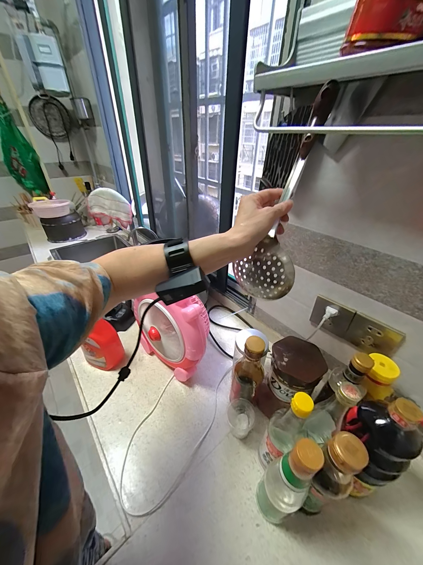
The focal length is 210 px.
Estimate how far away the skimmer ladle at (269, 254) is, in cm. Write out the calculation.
Edge pixels: (338, 83), (238, 285)
Real span: about 36.6 cm
Apparent span = sqrt((338 - 238)^2 + (285 - 83)^2) = 225 px
Depth = focal length * real span / apparent span = 210 * 36.6 / 225 = 34.2 cm
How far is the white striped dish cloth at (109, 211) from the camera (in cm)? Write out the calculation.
Edge pixels: (87, 209), (131, 209)
Real span: about 21.2 cm
Apparent span = 131 - 87 = 44 px
Depth = focal length * real span / apparent span = 210 * 21.2 / 44 = 101.2 cm
